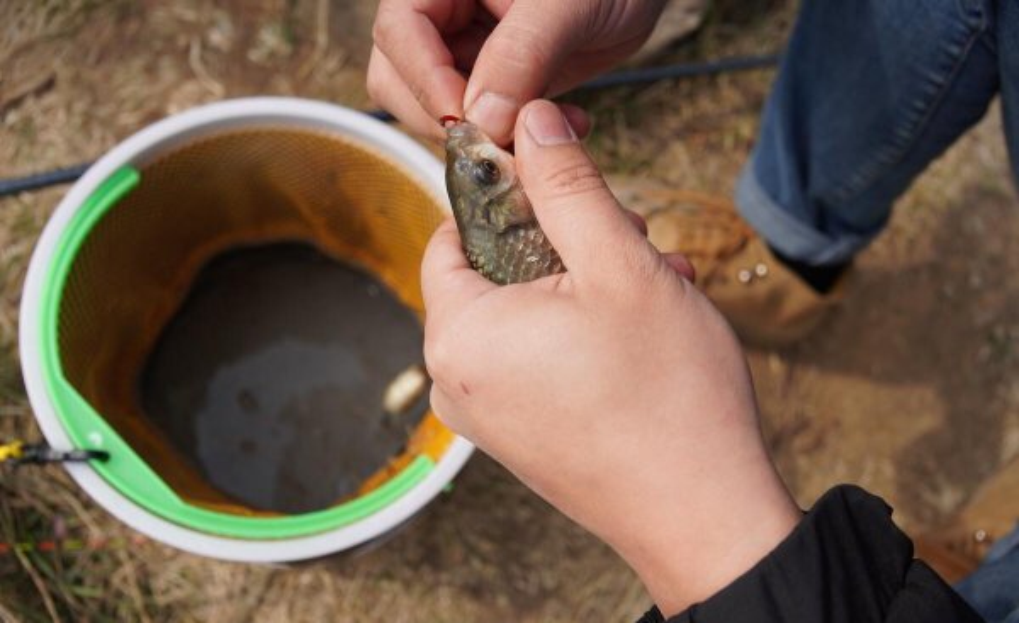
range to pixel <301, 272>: 1.21 m
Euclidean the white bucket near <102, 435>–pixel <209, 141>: 0.23 m
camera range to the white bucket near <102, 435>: 0.93 m
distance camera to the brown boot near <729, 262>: 1.21 m
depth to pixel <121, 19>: 1.31 m
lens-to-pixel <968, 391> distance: 1.33 m
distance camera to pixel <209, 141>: 1.03 m
